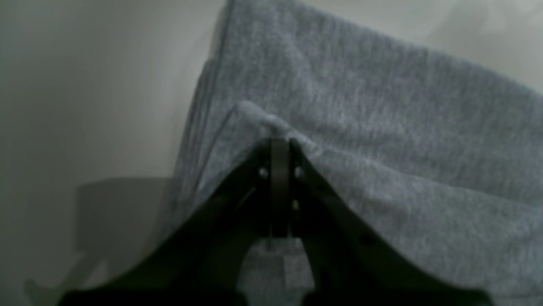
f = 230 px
camera range to the spot at pixel (125, 58) ... 11.1 cm.
the spot at pixel (186, 143) camera depth ... 11.8 cm.
the spot at pixel (18, 230) depth estimate ... 11.4 cm.
the spot at pixel (82, 198) depth estimate ... 11.5 cm.
distance camera to the spot at pixel (28, 208) ... 11.4 cm.
